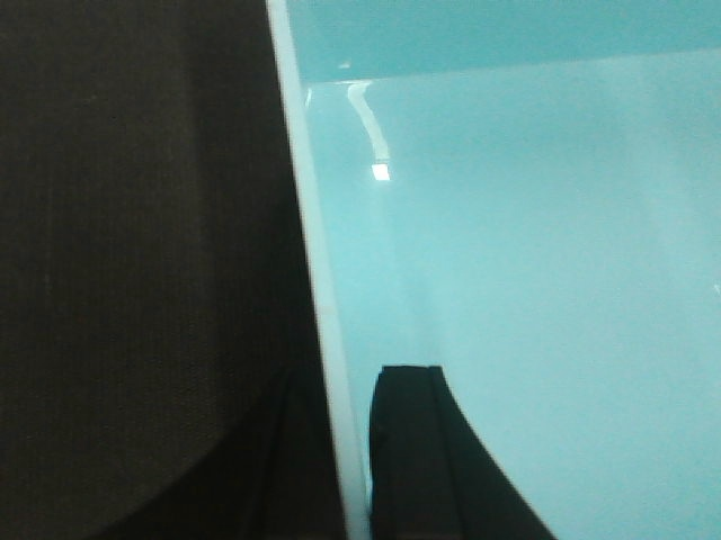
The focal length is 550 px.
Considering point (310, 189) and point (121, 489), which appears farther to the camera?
point (121, 489)

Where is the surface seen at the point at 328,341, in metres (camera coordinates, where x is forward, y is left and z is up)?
(0.123, 0.004, -0.021)

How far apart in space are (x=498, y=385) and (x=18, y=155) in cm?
21.0

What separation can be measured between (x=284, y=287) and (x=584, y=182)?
12.9cm

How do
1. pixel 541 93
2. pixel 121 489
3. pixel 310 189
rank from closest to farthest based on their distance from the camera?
pixel 310 189 < pixel 121 489 < pixel 541 93

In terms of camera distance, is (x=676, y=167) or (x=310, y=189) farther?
(x=676, y=167)

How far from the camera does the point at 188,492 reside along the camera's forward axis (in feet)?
0.229

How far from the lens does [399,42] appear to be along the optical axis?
0.212 meters

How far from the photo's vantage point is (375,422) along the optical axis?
0.088 metres

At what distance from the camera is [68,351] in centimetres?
21.0

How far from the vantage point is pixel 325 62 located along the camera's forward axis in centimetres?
21.9

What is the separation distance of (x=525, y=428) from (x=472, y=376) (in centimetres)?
2.6

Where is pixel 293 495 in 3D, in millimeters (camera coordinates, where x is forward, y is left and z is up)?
(71, 7, -32)

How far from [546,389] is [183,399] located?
13.6 centimetres

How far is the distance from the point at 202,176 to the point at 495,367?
0.456 feet

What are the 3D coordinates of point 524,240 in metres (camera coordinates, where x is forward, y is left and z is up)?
(0.220, -0.071, 0.003)

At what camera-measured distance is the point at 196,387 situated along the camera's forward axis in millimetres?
210

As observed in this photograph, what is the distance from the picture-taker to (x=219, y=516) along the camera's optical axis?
0.065 metres

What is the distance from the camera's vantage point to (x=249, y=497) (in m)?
0.068

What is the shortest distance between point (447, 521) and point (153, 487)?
0.164 meters

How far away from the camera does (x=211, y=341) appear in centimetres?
21.5

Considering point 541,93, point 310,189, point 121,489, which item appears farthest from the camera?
point 541,93

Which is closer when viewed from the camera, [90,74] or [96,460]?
[96,460]
